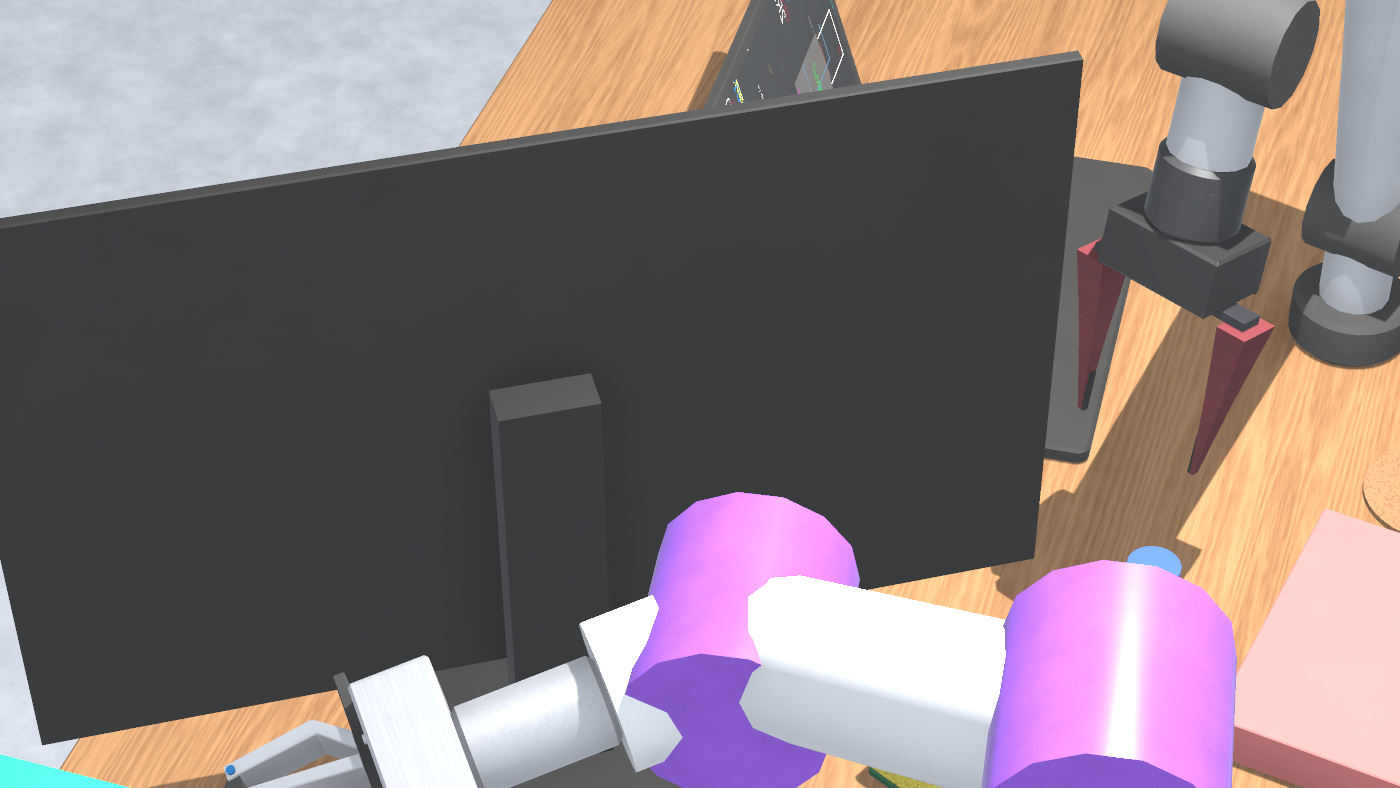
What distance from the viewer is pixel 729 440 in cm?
162.8

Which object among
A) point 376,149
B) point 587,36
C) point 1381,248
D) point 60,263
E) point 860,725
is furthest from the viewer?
point 376,149

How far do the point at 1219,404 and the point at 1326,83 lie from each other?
0.659 m

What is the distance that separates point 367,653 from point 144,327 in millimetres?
275

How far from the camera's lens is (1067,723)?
3.918 feet

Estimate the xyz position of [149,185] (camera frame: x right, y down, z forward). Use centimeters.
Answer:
(-61.4, -23.2, 331.2)

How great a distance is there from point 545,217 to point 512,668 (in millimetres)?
303

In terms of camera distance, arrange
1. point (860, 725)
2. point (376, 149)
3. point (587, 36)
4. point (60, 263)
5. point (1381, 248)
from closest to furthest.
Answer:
point (860, 725) → point (60, 263) → point (1381, 248) → point (587, 36) → point (376, 149)

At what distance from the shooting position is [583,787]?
170.7 centimetres

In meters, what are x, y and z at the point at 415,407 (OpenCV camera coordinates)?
(-0.149, 0.007, 1.555)

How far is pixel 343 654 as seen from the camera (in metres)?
1.660

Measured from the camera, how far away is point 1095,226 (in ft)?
6.860

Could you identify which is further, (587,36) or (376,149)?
(376,149)

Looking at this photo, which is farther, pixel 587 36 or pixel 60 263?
pixel 587 36

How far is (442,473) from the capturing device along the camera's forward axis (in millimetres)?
1590

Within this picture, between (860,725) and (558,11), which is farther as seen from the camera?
(558,11)

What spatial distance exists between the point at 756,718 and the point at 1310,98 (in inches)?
39.72

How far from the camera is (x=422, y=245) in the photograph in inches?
58.51

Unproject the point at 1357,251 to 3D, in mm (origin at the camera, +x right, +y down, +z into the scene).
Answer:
(429, -93, 1940)

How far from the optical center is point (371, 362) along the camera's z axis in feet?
5.011

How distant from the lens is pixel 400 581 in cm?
163.4

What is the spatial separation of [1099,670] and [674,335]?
423 mm

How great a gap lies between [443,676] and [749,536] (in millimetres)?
395
